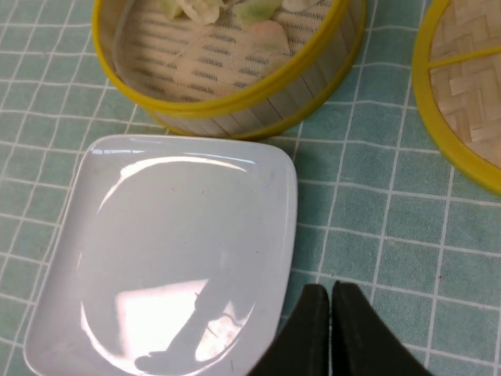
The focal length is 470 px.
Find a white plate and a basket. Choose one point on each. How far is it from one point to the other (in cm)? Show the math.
White plate: at (162, 295), depth ~ 42.9 cm
Basket: at (183, 66), depth ~ 47.1 cm
Gap across the image ~ 21.9 cm
Depth gap = 47.1 - 42.9 = 4.2 cm
Total distance = sqrt(gap across the image**2 + depth gap**2) = sqrt(21.9**2 + 4.2**2) = 22.3 cm
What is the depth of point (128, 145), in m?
0.47
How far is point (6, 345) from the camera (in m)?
0.46
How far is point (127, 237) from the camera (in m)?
0.46
